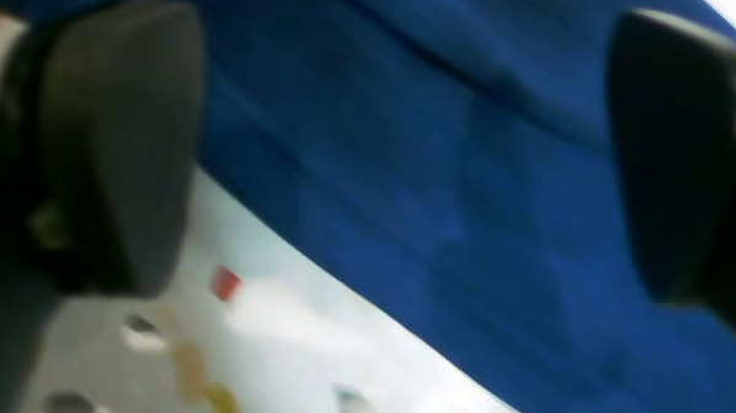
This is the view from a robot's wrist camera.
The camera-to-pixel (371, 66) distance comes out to 6.8 in.
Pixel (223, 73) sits 6.8 in from the camera.
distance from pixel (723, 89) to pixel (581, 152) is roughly 4.2 in
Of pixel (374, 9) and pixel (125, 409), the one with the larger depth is pixel (125, 409).
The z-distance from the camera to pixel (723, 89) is 2.8 in.
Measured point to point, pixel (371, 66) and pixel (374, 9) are 0.6 in apart.
